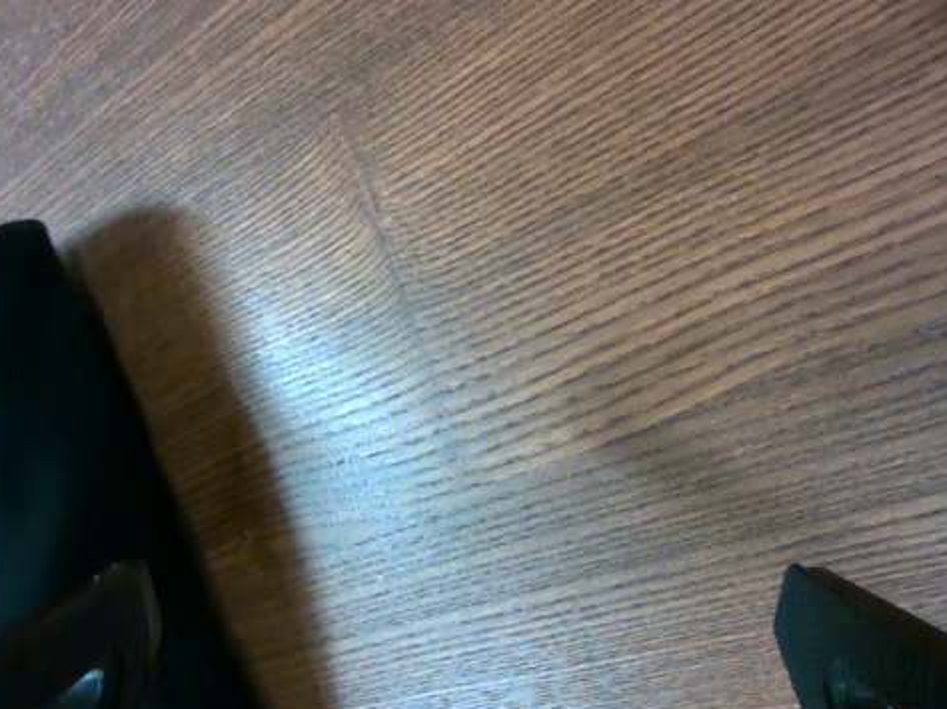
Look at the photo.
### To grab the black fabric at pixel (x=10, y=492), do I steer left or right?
left

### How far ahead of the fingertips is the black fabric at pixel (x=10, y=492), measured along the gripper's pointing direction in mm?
69 mm more.

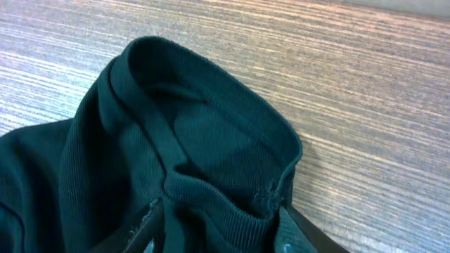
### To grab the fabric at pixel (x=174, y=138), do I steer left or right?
left

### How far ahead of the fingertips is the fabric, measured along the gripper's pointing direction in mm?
43 mm more.

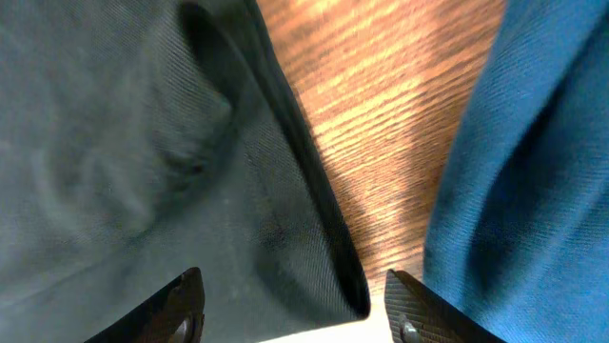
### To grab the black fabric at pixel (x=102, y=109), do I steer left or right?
left

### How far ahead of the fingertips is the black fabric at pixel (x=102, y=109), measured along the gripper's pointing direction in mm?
46 mm more.

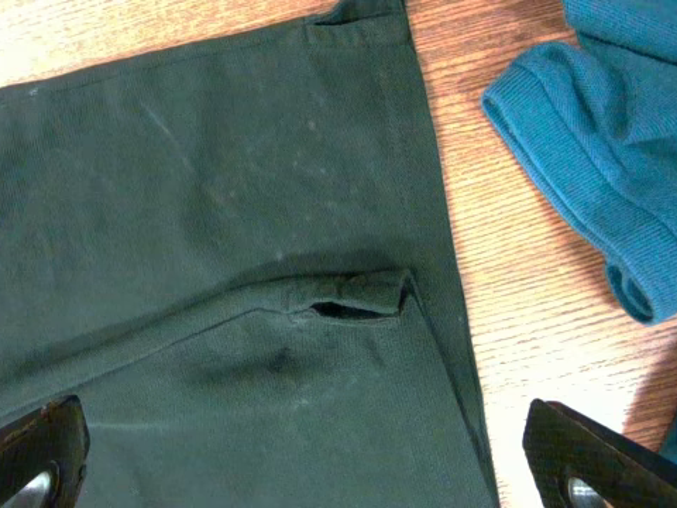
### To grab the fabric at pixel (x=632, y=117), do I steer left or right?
right

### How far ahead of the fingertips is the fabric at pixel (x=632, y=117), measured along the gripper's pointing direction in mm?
112 mm more.

